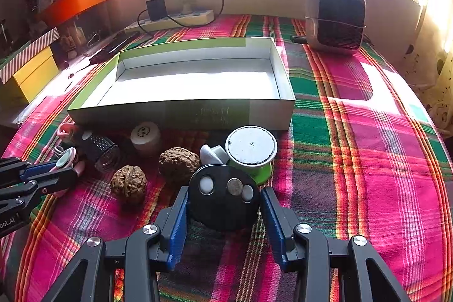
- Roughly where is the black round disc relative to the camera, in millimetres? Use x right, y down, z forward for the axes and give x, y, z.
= (-1, 38, 106)
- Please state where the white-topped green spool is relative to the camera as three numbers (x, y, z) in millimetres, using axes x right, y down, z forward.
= (17, 4, 124)
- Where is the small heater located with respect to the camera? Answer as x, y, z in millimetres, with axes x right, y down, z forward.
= (186, -209, 231)
